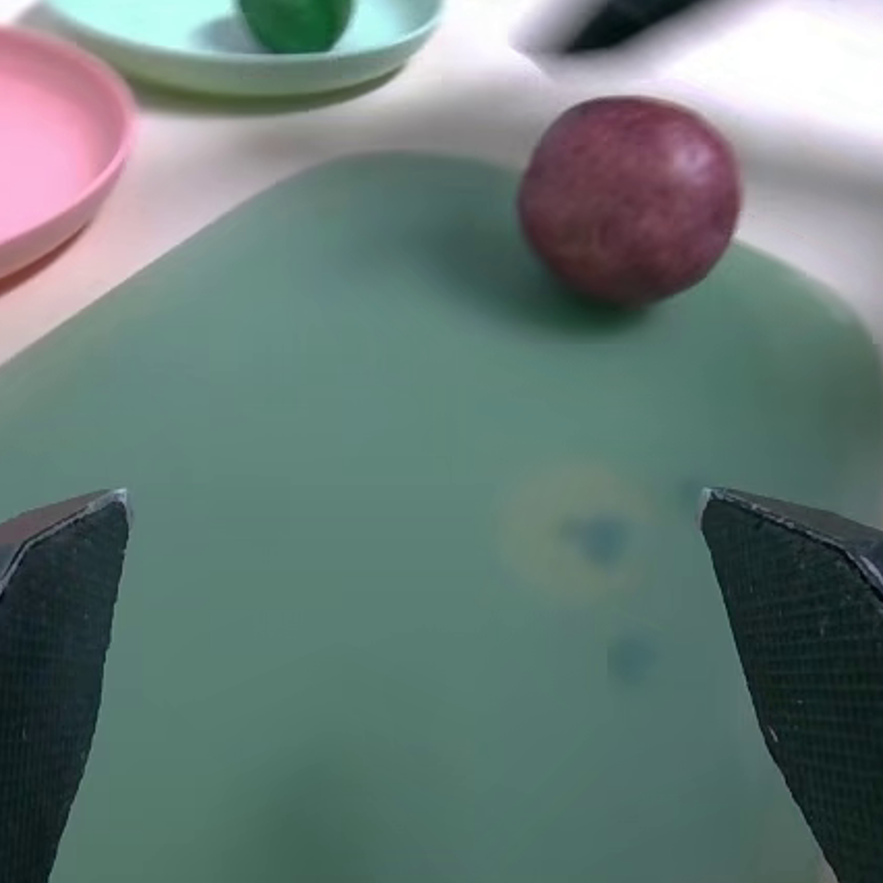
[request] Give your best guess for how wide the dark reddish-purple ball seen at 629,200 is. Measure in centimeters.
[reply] Around 6 cm, I'd say.
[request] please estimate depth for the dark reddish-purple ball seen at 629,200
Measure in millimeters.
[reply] Estimated at 218 mm.
